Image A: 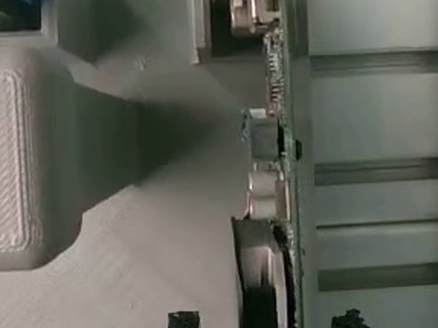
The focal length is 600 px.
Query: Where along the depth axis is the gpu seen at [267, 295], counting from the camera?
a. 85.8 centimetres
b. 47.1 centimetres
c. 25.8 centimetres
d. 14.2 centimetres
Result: d.
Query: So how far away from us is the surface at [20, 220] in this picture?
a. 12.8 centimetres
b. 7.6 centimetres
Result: b.
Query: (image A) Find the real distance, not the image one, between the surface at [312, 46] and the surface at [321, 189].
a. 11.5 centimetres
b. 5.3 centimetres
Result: b.
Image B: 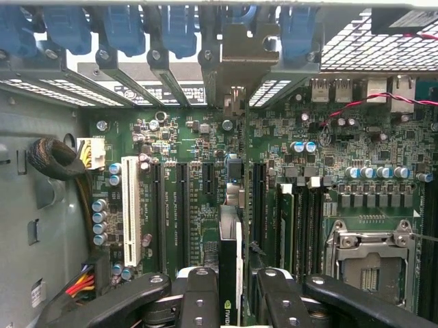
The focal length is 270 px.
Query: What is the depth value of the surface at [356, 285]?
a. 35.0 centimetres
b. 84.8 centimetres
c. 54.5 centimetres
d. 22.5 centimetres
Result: d.
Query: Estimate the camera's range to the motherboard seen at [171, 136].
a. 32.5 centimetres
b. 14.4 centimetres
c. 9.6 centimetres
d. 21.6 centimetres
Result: d.
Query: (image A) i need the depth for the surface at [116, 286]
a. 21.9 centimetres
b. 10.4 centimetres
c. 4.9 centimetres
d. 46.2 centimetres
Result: a.
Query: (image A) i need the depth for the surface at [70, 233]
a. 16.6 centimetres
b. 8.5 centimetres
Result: b.
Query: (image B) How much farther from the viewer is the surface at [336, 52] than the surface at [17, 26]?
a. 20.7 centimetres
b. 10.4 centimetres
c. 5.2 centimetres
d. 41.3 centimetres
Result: c.
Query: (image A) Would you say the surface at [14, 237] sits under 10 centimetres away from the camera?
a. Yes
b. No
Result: a.
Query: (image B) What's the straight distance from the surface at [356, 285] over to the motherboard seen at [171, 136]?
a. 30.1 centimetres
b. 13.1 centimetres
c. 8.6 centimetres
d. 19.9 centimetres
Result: d.
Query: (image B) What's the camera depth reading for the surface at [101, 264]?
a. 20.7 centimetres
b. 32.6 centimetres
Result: a.
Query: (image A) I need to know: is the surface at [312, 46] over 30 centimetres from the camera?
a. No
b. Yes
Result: a.
